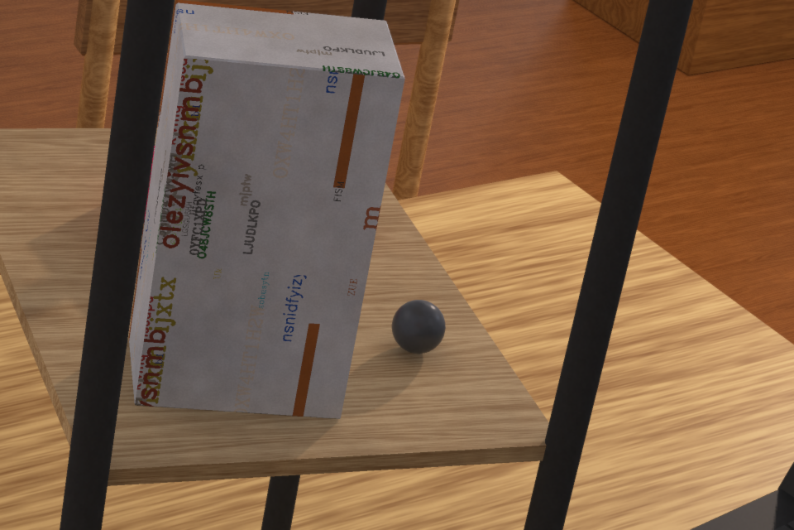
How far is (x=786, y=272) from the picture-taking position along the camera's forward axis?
3.834m

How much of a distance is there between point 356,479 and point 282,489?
6.69 inches

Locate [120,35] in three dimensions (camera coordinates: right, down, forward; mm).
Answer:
(-278, -231, 2508)

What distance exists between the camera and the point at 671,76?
1046mm

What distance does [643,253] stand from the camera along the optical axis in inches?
79.41

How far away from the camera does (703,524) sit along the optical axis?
65.52 inches

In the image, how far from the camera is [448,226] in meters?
2.001

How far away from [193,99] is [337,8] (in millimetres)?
1579

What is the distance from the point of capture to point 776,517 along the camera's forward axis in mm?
1686

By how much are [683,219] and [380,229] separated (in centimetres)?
268.3

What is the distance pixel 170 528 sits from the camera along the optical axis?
1579mm

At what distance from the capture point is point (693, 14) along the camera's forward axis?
4.391 meters

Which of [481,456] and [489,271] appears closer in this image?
[481,456]

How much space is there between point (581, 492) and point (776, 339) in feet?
0.995

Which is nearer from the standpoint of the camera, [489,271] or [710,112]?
[489,271]

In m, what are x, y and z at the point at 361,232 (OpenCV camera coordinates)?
(-0.015, -0.014, 1.080)

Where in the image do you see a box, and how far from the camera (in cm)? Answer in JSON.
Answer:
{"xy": [262, 209], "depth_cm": 106.7}

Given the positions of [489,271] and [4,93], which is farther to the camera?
[4,93]
